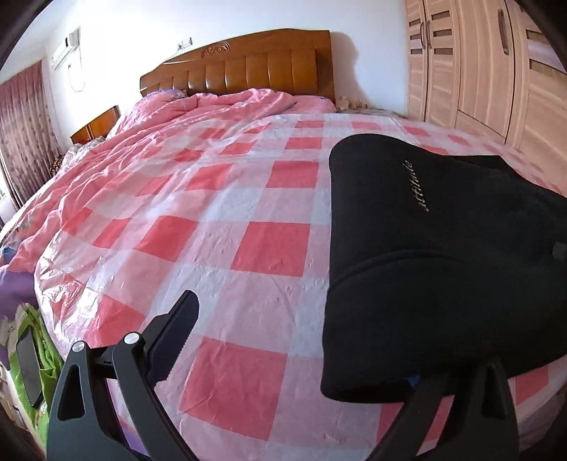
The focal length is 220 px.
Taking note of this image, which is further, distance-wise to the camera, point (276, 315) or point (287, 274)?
point (287, 274)

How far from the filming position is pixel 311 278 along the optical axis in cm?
14.7

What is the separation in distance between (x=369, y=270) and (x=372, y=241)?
0.72 inches

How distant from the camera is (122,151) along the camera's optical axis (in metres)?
0.636

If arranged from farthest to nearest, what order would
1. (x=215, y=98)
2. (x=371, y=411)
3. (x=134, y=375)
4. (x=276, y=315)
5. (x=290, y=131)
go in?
(x=215, y=98) → (x=290, y=131) → (x=276, y=315) → (x=371, y=411) → (x=134, y=375)

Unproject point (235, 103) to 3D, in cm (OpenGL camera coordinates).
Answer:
(-29.8, 81.4, -117.1)

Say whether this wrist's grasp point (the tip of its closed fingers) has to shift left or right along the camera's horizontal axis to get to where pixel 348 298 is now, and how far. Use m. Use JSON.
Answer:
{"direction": "right", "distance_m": 0.028}

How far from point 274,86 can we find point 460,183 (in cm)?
157.2

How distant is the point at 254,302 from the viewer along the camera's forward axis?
0.138 meters

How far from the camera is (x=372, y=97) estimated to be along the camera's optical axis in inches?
54.29

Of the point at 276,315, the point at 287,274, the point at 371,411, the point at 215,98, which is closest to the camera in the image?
the point at 371,411

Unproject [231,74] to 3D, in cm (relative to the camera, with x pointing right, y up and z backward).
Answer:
(-38.9, 120.9, -130.8)

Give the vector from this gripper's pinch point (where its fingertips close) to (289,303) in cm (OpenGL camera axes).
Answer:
(0.4, -1.0, -0.5)

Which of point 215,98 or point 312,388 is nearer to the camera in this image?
point 312,388

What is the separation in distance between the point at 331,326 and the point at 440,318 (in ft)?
0.152

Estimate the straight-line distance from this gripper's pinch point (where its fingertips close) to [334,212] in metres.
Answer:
0.063

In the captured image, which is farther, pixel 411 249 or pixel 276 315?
pixel 276 315

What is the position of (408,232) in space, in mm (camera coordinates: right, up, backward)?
(67, 1, -103)

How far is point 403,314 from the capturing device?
70 millimetres

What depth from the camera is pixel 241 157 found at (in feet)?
1.025

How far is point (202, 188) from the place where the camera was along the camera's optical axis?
0.256 m

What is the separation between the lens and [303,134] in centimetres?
35.5

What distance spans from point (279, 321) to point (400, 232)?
0.087m

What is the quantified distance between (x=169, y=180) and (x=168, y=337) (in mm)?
287

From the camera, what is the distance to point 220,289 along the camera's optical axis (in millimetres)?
148

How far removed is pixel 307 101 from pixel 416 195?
126.3 centimetres

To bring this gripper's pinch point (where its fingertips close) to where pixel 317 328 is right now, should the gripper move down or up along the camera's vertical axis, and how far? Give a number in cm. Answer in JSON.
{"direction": "down", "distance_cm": 2.2}
